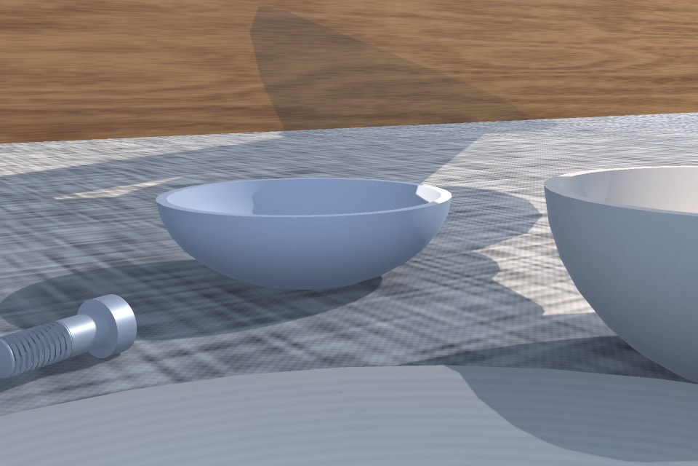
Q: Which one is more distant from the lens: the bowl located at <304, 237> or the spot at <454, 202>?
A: spot at <454, 202>
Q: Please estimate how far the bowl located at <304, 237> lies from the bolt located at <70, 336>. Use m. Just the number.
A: 0.064
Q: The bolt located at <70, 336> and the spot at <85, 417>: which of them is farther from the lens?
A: bolt located at <70, 336>
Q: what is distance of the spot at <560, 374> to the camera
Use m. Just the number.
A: 0.129
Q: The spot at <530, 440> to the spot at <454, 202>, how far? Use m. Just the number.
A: 0.296
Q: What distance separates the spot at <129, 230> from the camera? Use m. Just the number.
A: 0.340
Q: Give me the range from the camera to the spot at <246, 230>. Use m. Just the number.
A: 0.220
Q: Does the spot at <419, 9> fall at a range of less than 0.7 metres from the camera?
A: no
